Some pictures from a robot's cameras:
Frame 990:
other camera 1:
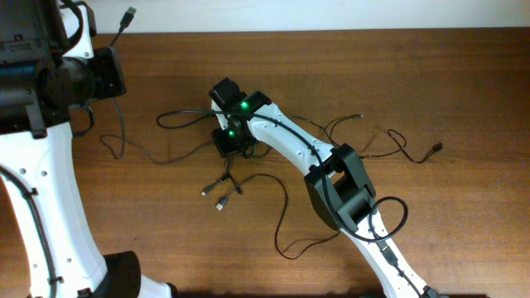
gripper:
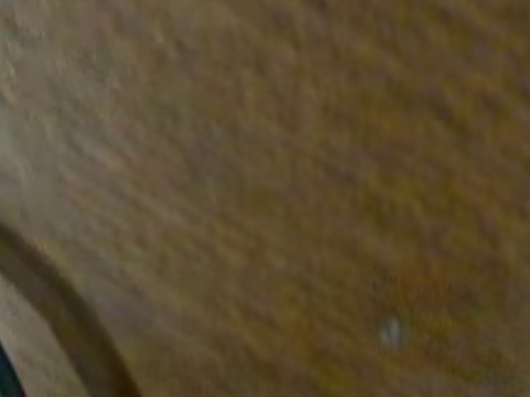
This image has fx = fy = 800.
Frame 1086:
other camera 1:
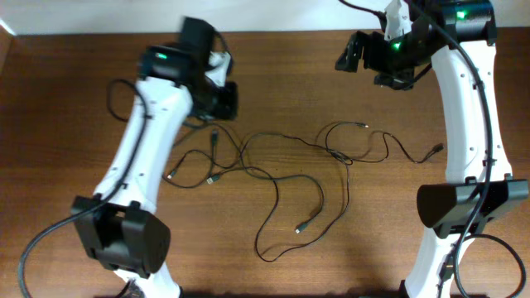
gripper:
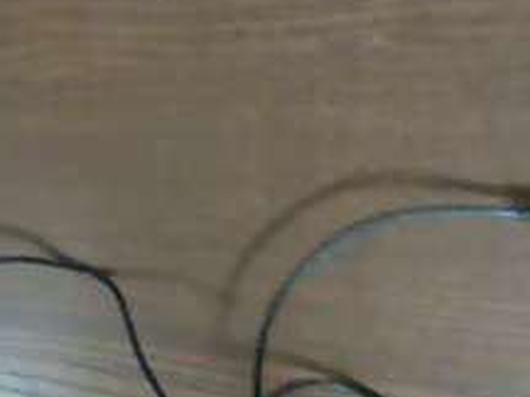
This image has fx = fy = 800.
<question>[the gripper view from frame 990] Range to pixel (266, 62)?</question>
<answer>Roughly 8.0 cm</answer>
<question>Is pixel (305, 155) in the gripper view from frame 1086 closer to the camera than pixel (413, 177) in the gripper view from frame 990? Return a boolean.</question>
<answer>False</answer>
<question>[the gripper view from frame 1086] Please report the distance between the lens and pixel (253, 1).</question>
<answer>Roughly 34.2 cm</answer>
